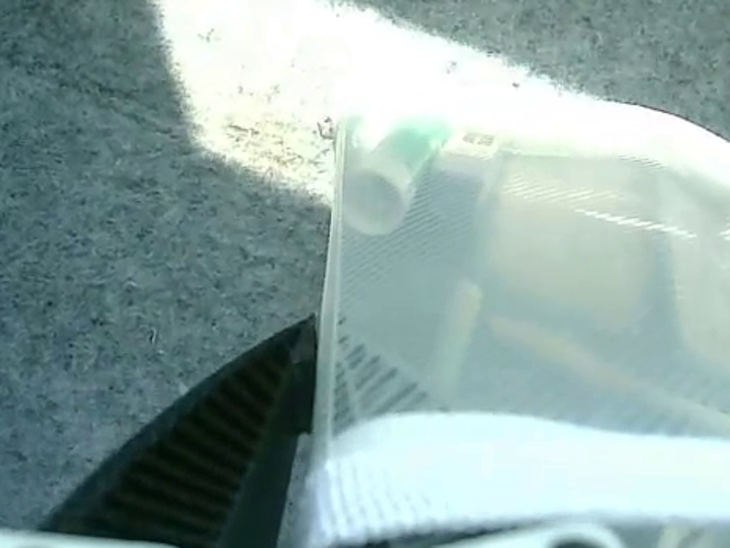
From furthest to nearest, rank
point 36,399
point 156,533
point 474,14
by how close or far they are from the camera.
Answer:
point 474,14, point 36,399, point 156,533

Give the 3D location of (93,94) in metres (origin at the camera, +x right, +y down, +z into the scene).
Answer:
(-0.102, -0.067, 0.262)

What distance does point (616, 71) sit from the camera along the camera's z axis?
27.8cm

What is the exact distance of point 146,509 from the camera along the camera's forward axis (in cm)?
8.8

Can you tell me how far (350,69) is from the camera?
27.0cm

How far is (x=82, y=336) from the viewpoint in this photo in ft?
0.837

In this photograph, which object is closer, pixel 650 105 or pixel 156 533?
pixel 156 533

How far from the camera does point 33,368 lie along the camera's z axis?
0.830 feet

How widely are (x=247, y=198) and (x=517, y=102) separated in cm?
11.0

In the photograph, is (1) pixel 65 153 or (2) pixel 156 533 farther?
(1) pixel 65 153

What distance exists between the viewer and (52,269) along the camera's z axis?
256mm

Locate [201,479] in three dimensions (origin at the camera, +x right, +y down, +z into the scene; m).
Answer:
(-0.022, 0.027, 0.095)

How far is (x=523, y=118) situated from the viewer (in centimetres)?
27.1

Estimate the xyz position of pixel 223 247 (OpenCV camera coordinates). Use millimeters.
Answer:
(-53, -10, 261)

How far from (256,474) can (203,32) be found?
0.212 metres

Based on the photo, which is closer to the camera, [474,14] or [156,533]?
[156,533]

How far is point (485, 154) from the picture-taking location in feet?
0.876

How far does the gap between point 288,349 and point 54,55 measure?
193 millimetres

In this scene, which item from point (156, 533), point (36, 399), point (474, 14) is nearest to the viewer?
point (156, 533)

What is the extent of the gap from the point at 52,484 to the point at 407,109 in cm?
18.7

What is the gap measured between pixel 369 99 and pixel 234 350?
10.8 cm

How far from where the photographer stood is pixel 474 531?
0.271ft

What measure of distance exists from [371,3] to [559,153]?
0.306ft
